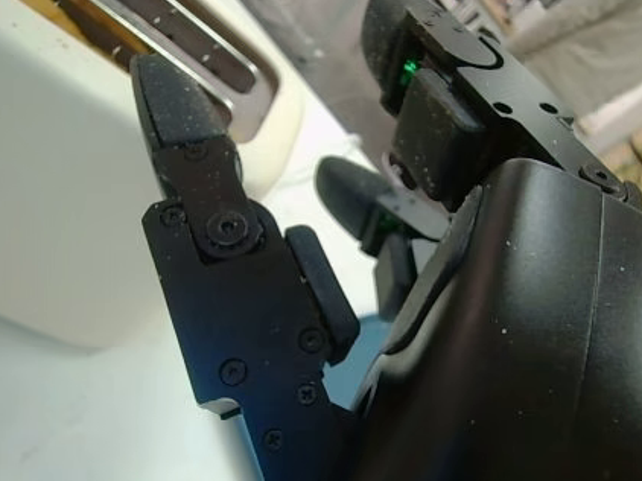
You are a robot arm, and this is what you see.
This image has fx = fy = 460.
1. what's the real distance pixel (493, 131) to pixel (349, 86)
~289.4 centimeters.
2. depth of pixel (136, 177)
~17.7 centimeters.
3. What's the distance to pixel (312, 142) from the camera position?
~57.4 centimeters.
4. Which is more close to camera, pixel (276, 407) or pixel (493, 131)?
Pixel (276, 407).
5. how far away is pixel (349, 86) from the camera in this shot
~283.4 centimeters.
6. Find the distance between pixel (577, 250) and the camera.
~6.1 centimeters.
7. What depth would a depth sensor at the camera report for pixel (227, 399)?
~7.0 centimeters.
